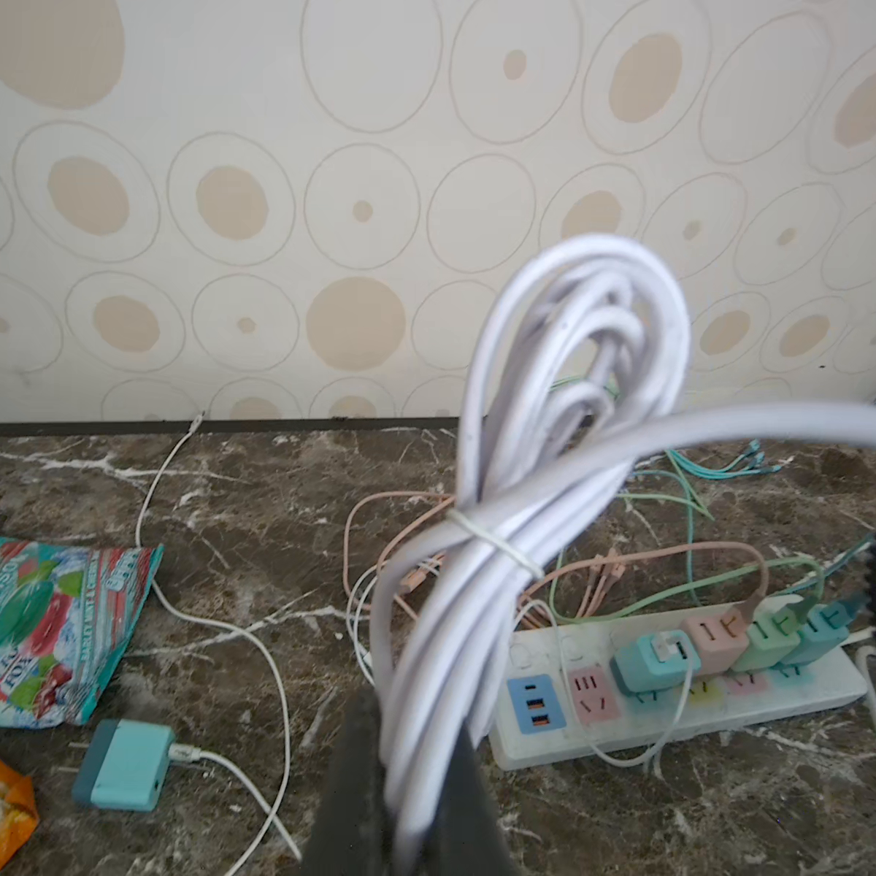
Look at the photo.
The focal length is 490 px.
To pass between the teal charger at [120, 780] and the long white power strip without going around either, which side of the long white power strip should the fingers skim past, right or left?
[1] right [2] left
2
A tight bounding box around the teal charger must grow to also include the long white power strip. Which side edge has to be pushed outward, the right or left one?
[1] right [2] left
1
